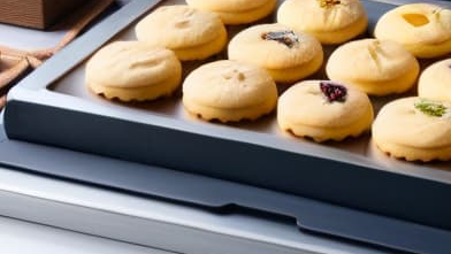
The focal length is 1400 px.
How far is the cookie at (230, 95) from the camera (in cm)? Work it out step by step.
Edges: (181, 91), (278, 91)
Physical span ≈ 9.6 cm
Apparent span = 278 - 181 = 97 px
Depth = focal length × physical span / apparent span = 1400 × 9.6 / 97 = 138.6 cm
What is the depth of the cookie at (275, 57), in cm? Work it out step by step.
Edges: (238, 32), (317, 72)
Physical span ≈ 9.4 cm
Apparent span = √((317 - 238)² + (72 - 32)²) = 89 px
Depth = focal length × physical span / apparent span = 1400 × 9.4 / 89 = 147.9 cm
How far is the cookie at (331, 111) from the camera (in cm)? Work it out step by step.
Edges: (276, 111), (373, 111)
Physical span ≈ 9.4 cm
Apparent span = 373 - 276 = 97 px
Depth = focal length × physical span / apparent span = 1400 × 9.4 / 97 = 135.7 cm
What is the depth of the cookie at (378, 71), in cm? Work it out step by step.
Edges: (330, 54), (416, 83)
Physical span ≈ 9.4 cm
Apparent span = √((416 - 330)² + (83 - 54)²) = 91 px
Depth = focal length × physical span / apparent span = 1400 × 9.4 / 91 = 144.6 cm
